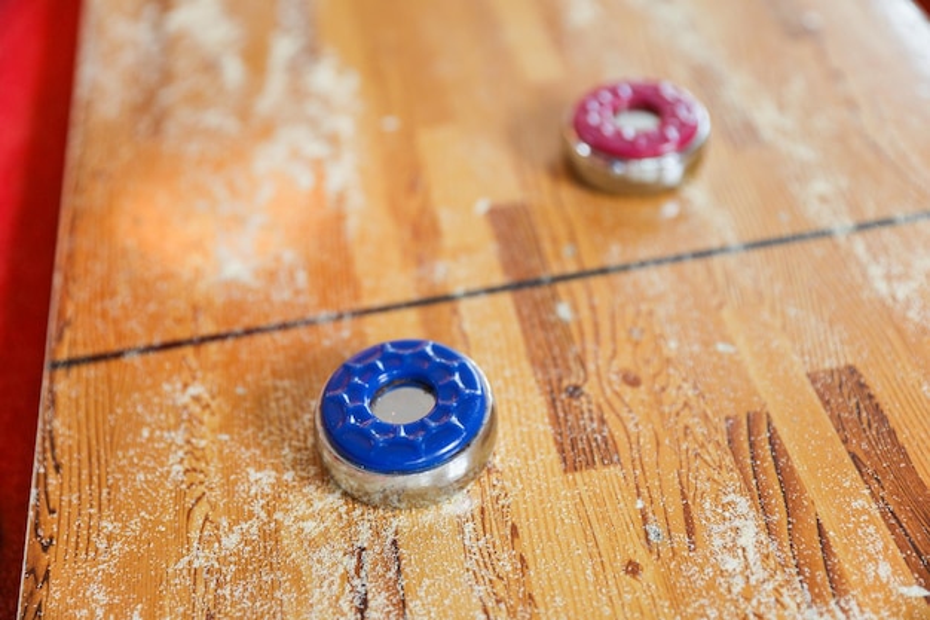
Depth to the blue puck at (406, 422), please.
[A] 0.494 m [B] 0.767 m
[A]
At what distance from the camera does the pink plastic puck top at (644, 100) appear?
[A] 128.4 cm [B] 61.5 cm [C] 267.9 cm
[B]
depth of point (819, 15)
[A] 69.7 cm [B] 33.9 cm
[A]
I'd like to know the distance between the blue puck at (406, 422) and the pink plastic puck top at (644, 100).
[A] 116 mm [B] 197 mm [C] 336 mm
[B]
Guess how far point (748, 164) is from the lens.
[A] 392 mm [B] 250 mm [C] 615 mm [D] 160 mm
[C]
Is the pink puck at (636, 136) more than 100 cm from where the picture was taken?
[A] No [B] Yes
[A]
